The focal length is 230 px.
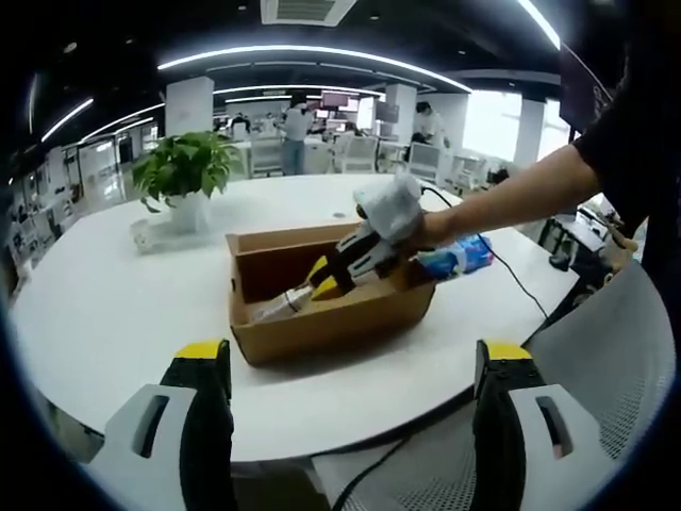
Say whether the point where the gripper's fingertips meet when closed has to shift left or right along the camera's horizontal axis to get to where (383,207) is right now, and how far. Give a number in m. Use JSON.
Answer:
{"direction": "right", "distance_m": 0.042}

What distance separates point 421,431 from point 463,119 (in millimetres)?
6769

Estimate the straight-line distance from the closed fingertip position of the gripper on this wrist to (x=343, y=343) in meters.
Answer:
0.20

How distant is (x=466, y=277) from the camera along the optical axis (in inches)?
18.95

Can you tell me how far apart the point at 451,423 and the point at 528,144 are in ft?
18.85

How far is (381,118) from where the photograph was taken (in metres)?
3.49

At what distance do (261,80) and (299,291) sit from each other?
6812 millimetres

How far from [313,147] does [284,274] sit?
125.09 inches

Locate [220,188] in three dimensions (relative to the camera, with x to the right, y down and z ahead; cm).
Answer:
(-37.6, -17.6, 56.6)

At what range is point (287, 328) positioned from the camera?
25.0 cm

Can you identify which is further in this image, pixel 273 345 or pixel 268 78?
pixel 268 78

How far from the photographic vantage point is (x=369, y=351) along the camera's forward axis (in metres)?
0.31

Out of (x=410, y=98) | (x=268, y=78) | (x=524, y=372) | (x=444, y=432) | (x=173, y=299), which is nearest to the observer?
(x=524, y=372)

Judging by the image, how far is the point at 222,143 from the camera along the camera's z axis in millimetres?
557

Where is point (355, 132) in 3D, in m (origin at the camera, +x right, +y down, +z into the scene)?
(0.091, -1.693, 2.971)

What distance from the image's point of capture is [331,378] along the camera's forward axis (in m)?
0.27

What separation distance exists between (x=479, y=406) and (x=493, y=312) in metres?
0.39

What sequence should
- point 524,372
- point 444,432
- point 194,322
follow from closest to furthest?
point 524,372, point 444,432, point 194,322

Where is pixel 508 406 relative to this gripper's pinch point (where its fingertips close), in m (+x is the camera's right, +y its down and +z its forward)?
(0.062, 0.009, -0.071)

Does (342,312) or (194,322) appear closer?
(342,312)

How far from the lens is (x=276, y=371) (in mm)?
266

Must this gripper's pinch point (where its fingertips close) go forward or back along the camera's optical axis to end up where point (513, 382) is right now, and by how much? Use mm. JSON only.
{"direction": "back", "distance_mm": 59}

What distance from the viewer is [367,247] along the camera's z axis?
31.9 centimetres

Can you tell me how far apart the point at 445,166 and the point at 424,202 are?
317.2cm

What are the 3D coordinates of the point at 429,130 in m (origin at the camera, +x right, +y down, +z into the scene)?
(1.198, -1.788, 2.913)

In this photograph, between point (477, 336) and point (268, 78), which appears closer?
point (477, 336)

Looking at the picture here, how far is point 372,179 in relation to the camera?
3.987ft
